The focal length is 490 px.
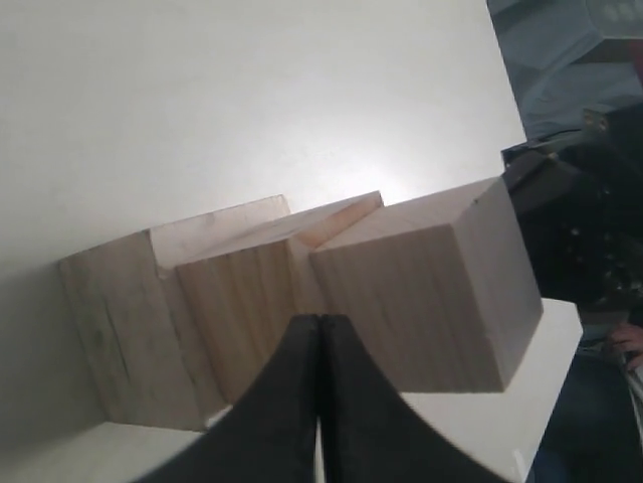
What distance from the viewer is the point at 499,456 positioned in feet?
1.721

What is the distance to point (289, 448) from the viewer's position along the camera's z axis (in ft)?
0.215

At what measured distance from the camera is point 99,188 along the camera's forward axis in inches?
10.05

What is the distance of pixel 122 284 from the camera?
0.200m

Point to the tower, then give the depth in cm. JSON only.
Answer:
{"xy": [422, 292], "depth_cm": 13.6}

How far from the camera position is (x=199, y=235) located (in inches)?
7.94

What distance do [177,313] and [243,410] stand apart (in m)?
0.121

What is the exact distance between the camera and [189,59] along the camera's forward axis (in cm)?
31.6

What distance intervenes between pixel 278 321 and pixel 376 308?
3.6 centimetres

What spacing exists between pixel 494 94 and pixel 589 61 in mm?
1274

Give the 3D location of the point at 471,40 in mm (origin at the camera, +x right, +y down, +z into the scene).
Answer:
(216, -253, 707)

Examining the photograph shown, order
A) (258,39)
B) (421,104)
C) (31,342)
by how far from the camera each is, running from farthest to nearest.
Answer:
(421,104)
(258,39)
(31,342)

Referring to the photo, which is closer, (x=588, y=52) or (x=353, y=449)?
(x=353, y=449)

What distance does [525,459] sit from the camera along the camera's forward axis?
0.569m

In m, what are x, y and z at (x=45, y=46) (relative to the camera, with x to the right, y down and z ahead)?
(-0.137, -0.086, 0.249)

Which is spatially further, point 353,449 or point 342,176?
point 342,176

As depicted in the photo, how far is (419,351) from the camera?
0.140m

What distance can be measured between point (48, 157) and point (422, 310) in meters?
0.197
